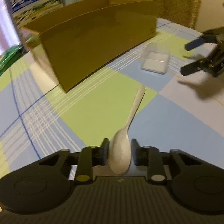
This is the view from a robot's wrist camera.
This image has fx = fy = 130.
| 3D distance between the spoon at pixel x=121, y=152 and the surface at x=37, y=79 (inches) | 10.9 |
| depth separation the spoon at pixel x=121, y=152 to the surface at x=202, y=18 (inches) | 16.8 |
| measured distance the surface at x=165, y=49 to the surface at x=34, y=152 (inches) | 15.2 |
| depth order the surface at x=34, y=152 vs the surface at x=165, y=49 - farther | surface at x=165, y=49 |
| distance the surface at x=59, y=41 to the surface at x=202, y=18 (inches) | 40.8 |
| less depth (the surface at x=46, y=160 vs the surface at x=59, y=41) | surface at x=46, y=160 |
